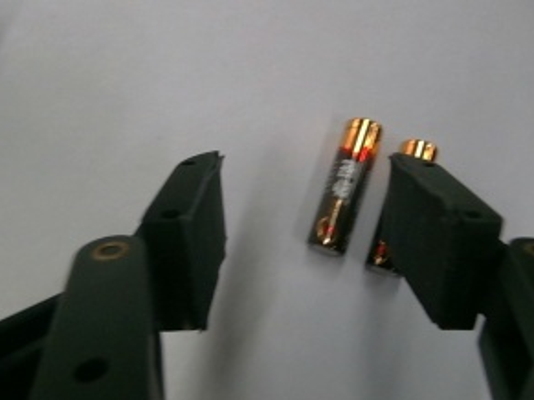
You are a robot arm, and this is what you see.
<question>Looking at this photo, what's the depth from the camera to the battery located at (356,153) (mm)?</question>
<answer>139 mm</answer>
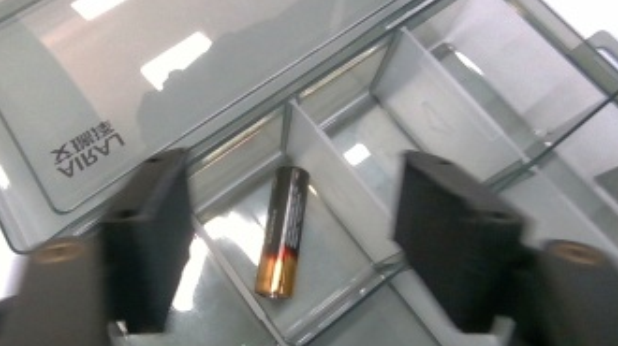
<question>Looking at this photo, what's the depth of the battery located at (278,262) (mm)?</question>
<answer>144 mm</answer>
